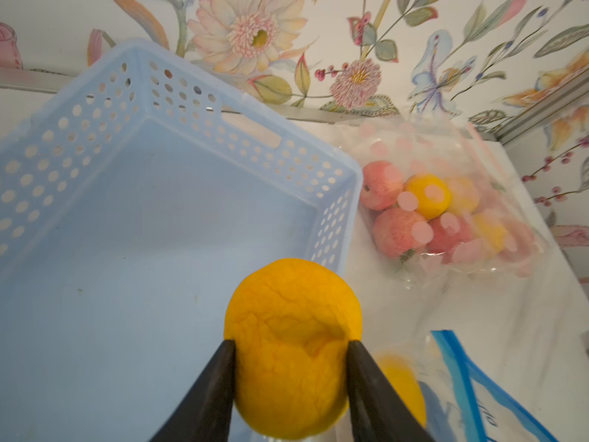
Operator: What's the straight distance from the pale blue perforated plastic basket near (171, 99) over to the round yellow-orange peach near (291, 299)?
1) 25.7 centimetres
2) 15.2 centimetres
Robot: 1
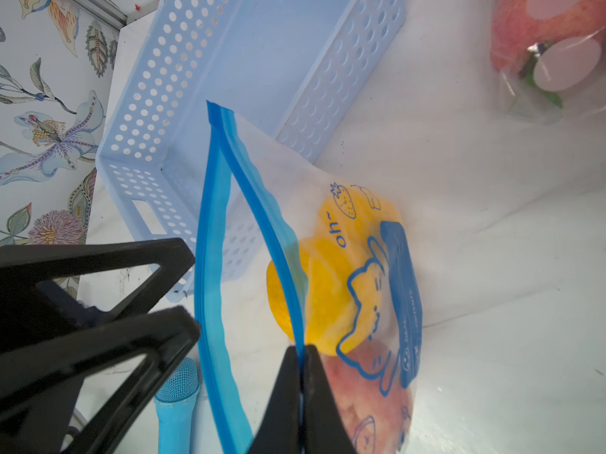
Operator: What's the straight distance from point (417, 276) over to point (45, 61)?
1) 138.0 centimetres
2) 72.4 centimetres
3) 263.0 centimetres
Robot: 2
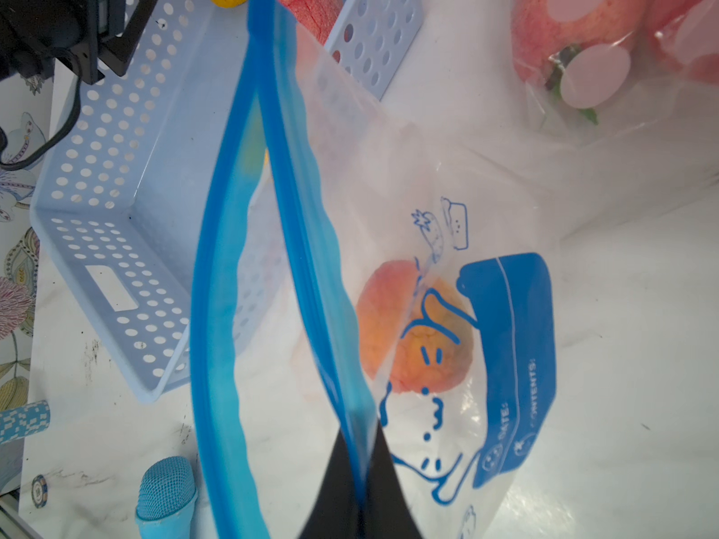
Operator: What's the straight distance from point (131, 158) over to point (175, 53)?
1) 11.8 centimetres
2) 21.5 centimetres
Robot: 1
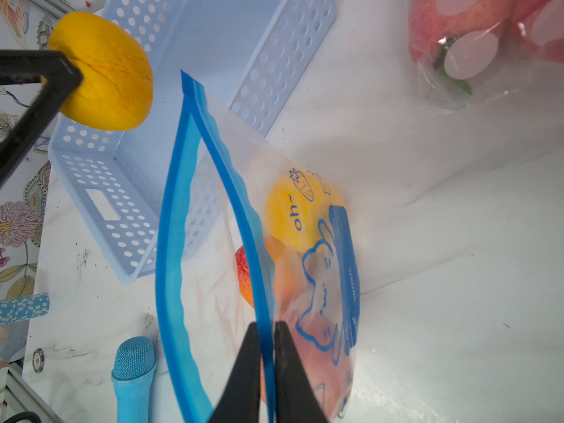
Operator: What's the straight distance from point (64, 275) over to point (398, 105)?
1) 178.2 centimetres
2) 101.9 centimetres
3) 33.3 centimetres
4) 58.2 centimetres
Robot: 4
